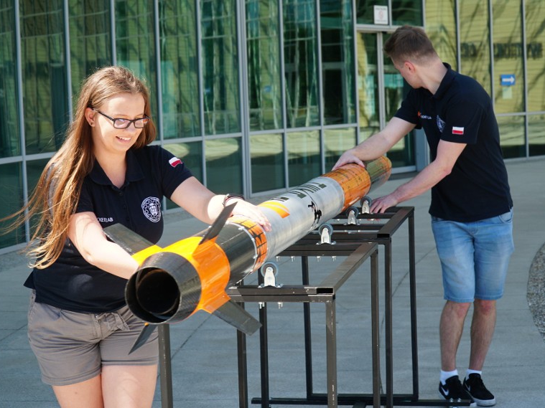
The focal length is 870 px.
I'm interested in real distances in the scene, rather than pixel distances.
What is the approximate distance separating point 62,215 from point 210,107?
11682 millimetres

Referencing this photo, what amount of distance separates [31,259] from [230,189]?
1155cm

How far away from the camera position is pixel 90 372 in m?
3.05

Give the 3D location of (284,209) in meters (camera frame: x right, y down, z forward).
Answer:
(0.05, 0.02, 3.28)

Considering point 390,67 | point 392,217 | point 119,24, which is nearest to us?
point 392,217

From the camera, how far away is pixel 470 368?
4.93 m

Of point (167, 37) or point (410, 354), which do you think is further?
point (167, 37)

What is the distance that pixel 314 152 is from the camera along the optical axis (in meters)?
16.4

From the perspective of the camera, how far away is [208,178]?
14.2 m

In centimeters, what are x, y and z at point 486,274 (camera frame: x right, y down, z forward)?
(117, 39, 478)

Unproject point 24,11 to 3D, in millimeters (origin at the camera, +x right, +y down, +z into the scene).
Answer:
(-3088, -2401, 10755)

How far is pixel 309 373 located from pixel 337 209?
1362 mm

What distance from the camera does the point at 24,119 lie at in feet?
35.3

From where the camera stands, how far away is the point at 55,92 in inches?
445

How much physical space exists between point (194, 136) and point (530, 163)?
1000cm

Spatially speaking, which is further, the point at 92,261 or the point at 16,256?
the point at 16,256

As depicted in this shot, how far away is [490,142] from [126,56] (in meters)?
9.11

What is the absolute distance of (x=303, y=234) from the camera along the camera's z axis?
11.4ft

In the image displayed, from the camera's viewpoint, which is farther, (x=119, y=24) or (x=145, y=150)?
(x=119, y=24)

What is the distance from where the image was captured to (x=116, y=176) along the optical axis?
3.06 m

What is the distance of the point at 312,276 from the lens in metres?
8.54

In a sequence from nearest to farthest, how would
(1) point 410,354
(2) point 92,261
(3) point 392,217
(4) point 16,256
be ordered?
1. (2) point 92,261
2. (3) point 392,217
3. (1) point 410,354
4. (4) point 16,256

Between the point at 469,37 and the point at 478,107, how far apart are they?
16908mm
